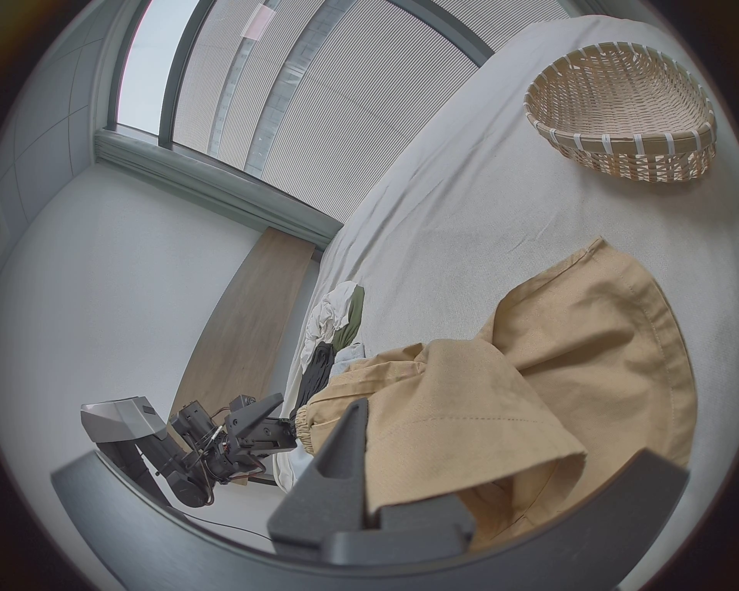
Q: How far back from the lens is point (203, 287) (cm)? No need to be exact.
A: Approximately 93 centimeters
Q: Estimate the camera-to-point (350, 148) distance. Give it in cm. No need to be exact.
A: Approximately 103 centimeters
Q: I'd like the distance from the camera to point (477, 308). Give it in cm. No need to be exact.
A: Approximately 24 centimeters
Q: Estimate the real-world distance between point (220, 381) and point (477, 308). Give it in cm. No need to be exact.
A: Approximately 101 centimeters
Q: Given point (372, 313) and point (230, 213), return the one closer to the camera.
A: Point (372, 313)
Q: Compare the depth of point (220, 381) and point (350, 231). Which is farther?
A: Point (350, 231)
